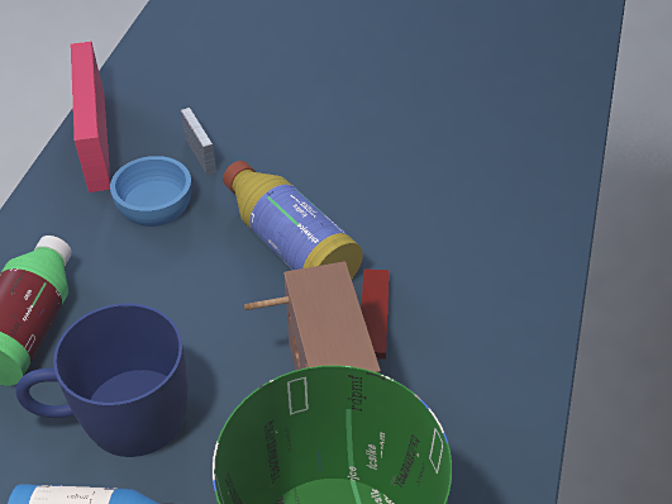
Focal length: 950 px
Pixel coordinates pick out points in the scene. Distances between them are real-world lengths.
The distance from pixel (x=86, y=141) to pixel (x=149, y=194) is 80 mm.
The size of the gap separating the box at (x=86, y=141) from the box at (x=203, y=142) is 79 mm.
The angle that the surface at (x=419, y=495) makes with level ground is 79 degrees.
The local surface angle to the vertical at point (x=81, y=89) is 90 degrees.
